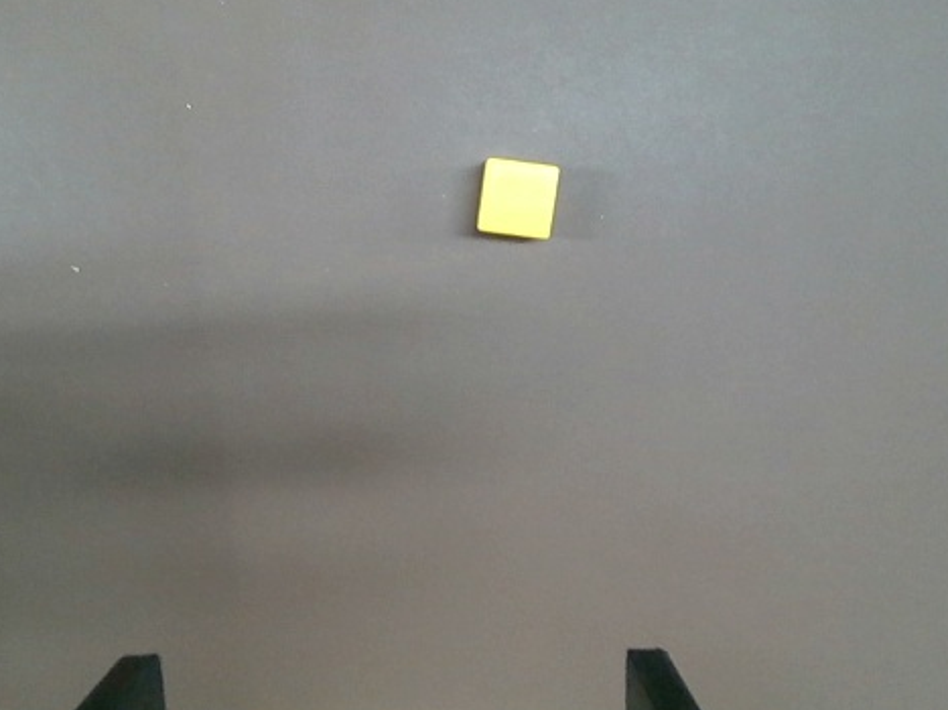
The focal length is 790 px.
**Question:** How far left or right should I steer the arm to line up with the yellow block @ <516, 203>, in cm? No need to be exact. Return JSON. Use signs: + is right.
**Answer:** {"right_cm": 6}

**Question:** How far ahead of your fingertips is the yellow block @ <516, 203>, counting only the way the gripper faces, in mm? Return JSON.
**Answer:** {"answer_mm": 395}

